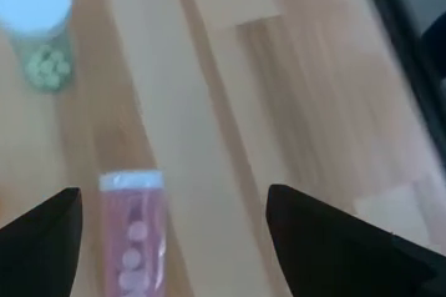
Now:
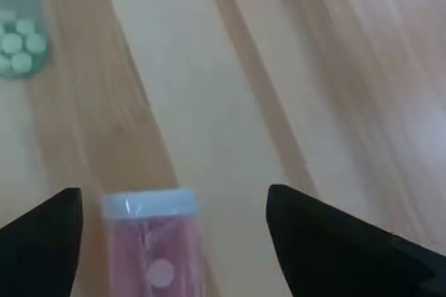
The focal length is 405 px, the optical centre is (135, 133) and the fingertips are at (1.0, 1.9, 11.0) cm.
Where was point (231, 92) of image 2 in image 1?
[199, 109]
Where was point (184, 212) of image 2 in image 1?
[155, 186]
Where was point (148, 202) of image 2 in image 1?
[131, 180]
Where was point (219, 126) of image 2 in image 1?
[189, 132]
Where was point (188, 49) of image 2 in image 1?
[172, 76]
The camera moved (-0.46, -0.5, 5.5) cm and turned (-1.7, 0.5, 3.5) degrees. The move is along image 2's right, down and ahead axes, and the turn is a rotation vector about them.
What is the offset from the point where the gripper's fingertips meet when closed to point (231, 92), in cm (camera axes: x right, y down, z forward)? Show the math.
In image 1: (199, 109)
Lens distortion: small
Corrected for the turn = (199, 109) rotated by (1.7, -0.5, -3.5) degrees = (194, 93)
Parallax in x = 194 - 231 = -37 px
Pixels from centre = 194 - 135 = 59 px
Depth = (focal length * move right - pixels from centre * move ahead) / parallax = (405 * (-0.46) - 59 * 5.5) / (-37) = (-186.3 - 324.5) / (-37) = -510.8 / (-37) = 13.8 cm
Right of the camera = (x - centre x) * depth / focal length = (231 - 135) * 13.8 / 405 = 3.3 cm
Down from the camera = (y - centre y) * depth / focal length = (92 - 133) * 13.8 / 405 = -1.4 cm
Offset = (right, down, depth) - fingertips = (3.3, -1.4, 13.8) - (1.0, 1.9, 11.0) = (2.3, -3.3, 2.8) cm
Would closing now pinch that exact spot? no
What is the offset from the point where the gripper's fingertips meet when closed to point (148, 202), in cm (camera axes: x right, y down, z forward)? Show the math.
In image 1: (131, 180)
Lens distortion: small
Corrected for the turn = (131, 180) rotated by (1.7, -0.5, -3.5) degrees = (130, 168)
Parallax in y = 168 - 202 = -34 px
Pixels from centre = 168 - 133 = 35 px
Depth = (focal length * move down - pixels from centre * move ahead) / parallax = (405 * (-0.5) - 35 * 5.5) / (-34) = (-202.5 - 192.5) / (-34) = -395 / (-34) = 11.6 cm
Right of the camera = (x - centre x) * depth / focal length = (148 - 135) * 11.6 / 405 = 0.4 cm
Down from the camera = (y - centre y) * depth / focal length = (202 - 133) * 11.6 / 405 = 2.0 cm
Offset = (right, down, depth) - fingertips = (0.4, 2.0, 11.6) - (1.0, 1.9, 11.0) = (-0.6, 0.1, 0.6) cm
Would closing now pinch that exact spot? maybe
